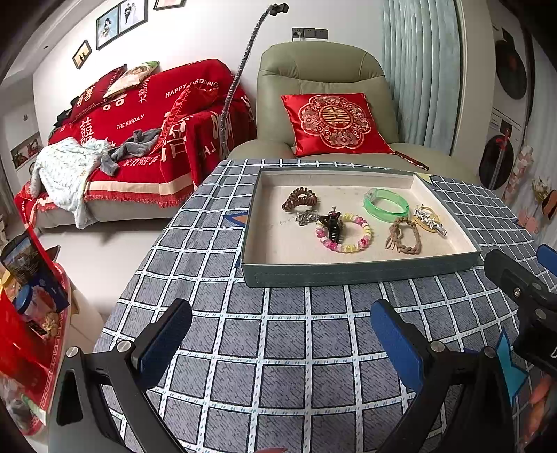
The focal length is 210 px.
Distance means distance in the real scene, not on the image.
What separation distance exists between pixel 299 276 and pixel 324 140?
0.72 m

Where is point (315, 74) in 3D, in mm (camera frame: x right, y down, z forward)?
(178, -855, 871)

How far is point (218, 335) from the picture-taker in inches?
6.81

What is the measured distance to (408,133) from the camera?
3.233ft

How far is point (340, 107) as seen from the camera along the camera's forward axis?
79.0 cm

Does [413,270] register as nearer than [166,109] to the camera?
Yes

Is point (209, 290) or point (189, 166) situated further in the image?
point (189, 166)

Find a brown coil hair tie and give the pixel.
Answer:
(299, 199)

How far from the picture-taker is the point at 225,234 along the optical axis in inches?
10.92

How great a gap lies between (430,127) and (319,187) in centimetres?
95.7

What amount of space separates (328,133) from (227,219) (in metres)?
0.66

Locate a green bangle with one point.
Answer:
(386,206)

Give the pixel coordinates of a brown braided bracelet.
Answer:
(404, 235)

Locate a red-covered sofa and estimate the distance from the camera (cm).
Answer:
[139,115], 113.8 cm

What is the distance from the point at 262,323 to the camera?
0.595 feet

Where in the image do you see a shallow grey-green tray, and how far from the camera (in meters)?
[359, 275], 0.197 meters

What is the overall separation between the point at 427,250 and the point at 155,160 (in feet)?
3.46

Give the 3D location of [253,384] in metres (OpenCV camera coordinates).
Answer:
(-0.022, 0.114, 0.139)

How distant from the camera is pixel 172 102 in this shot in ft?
3.65

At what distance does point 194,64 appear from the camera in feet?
3.39

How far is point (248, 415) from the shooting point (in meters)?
0.12

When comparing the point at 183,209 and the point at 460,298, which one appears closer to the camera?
the point at 460,298

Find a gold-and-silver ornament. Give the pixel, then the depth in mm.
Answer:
(428, 218), 270 mm
